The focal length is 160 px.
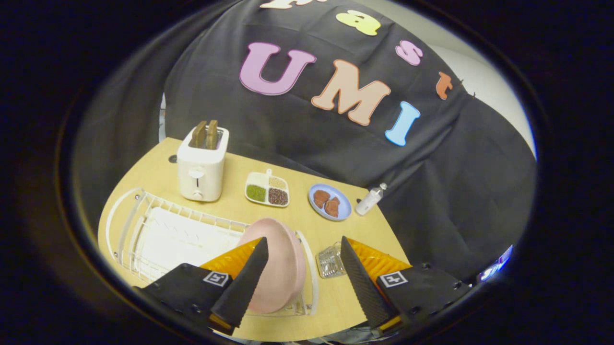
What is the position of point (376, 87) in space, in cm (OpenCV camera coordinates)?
(34.6, -55.0, 64.0)

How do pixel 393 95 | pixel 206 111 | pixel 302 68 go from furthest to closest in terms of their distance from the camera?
pixel 393 95 → pixel 206 111 → pixel 302 68

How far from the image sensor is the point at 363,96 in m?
0.669

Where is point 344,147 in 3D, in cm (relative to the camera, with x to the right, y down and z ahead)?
(18.9, -20.0, 85.2)

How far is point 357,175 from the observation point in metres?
0.941

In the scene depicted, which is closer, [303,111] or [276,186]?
[276,186]

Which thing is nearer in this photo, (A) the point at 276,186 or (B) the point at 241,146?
(A) the point at 276,186

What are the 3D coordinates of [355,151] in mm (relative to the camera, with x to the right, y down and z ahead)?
(257, -180, 868)

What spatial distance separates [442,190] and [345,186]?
72.7cm

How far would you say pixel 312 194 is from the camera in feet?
2.083

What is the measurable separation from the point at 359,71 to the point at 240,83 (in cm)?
57.1

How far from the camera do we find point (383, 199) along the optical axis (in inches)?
44.84

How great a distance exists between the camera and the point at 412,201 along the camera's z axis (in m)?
0.978

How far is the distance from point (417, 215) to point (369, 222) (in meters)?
0.572

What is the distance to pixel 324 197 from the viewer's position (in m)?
0.652

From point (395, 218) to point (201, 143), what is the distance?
1278 mm

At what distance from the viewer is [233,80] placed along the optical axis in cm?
50.9

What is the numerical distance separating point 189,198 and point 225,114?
52.1cm

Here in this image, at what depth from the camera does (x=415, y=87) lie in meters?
0.636

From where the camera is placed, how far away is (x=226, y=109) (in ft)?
2.011

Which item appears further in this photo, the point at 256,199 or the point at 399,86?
the point at 399,86

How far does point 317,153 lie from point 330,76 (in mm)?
480

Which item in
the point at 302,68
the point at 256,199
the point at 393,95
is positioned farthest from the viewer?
the point at 393,95
